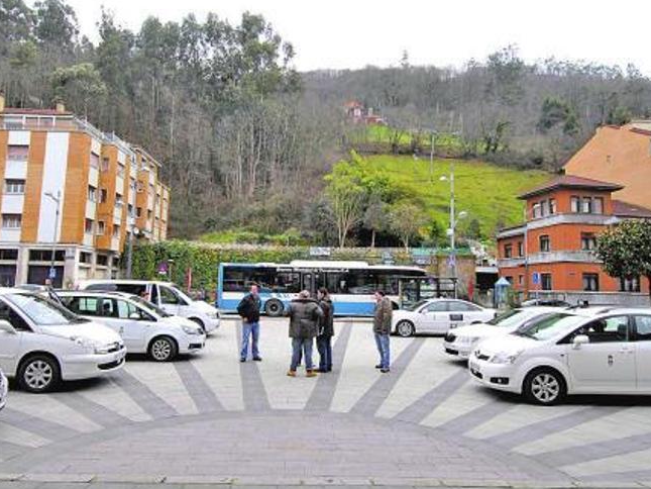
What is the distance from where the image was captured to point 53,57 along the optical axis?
2610 inches

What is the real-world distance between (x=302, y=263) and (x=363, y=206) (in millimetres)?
23585

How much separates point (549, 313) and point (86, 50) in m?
76.7

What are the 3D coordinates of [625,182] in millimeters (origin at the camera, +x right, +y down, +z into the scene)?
(25653, -5334, 48509)

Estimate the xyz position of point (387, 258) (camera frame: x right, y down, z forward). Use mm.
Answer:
(4547, 1013, 41043)

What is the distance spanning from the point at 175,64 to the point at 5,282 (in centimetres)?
4752

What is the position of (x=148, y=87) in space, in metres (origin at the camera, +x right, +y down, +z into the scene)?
(-24.24, -21.53, 73.48)

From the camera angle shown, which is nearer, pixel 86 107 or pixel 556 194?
pixel 556 194

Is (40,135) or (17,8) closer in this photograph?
(40,135)

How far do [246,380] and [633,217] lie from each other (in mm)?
37383

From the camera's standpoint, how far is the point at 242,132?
220 ft

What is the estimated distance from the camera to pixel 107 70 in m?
68.9

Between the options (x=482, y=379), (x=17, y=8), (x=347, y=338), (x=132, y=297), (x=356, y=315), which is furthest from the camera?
(x=17, y=8)

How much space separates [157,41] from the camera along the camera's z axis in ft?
257

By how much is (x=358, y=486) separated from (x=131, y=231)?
3708cm

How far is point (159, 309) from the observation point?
44.2 ft

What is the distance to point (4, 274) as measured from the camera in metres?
41.1

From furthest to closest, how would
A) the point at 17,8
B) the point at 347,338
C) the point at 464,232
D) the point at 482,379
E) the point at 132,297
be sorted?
the point at 17,8 → the point at 464,232 → the point at 347,338 → the point at 132,297 → the point at 482,379

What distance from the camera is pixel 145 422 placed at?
24.7 feet

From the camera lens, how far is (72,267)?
40.4 m

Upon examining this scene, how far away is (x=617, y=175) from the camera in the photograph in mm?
49984

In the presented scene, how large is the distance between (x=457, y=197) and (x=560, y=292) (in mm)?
32842
